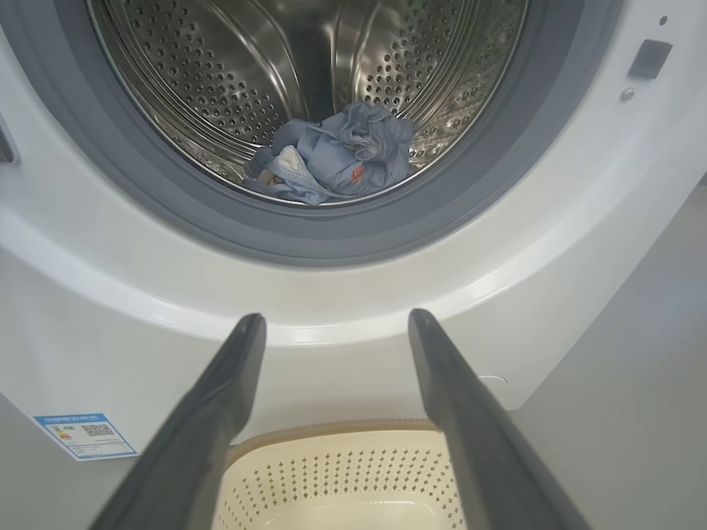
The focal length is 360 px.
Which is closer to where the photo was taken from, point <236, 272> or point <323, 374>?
point <236, 272>
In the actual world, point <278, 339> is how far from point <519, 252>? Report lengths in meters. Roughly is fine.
0.23m
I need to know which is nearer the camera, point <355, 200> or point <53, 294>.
point <53, 294>
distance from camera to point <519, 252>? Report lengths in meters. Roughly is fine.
0.32m
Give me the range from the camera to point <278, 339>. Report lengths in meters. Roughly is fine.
0.33m
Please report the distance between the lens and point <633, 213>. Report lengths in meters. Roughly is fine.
0.29m
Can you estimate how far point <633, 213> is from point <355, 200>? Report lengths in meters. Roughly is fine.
0.23m
